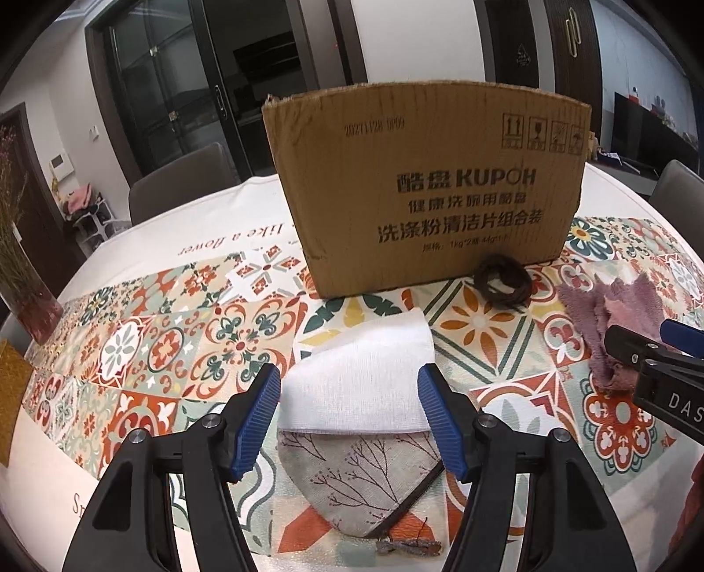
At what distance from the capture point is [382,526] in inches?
3.73

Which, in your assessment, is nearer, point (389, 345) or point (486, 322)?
point (389, 345)

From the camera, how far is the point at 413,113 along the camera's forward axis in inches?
4.61

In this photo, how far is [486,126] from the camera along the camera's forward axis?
4.72 inches

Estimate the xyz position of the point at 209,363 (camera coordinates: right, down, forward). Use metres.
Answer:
(-0.114, 0.052, 0.195)

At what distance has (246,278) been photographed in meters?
0.27

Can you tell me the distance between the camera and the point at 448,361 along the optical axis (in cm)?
16.2

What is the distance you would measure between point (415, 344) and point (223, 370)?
143 mm

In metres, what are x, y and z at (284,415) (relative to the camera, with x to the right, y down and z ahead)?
(-0.031, 0.055, 0.119)

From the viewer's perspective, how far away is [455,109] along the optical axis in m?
0.11

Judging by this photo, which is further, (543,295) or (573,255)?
(573,255)

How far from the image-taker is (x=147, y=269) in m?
0.35

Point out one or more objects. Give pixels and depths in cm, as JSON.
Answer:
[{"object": "white woven cloth", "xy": [361, 374], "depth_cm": 13.2}, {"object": "corrugated cardboard box", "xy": [422, 185], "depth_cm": 14.9}, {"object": "grey fabric pouch", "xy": [356, 479], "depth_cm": 11.2}]

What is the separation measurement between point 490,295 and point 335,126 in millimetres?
153

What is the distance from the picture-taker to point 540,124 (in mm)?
113

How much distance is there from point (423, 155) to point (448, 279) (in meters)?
0.11

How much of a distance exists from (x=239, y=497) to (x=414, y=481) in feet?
0.33

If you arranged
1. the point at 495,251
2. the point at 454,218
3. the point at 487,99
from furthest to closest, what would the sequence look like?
the point at 495,251 → the point at 454,218 → the point at 487,99
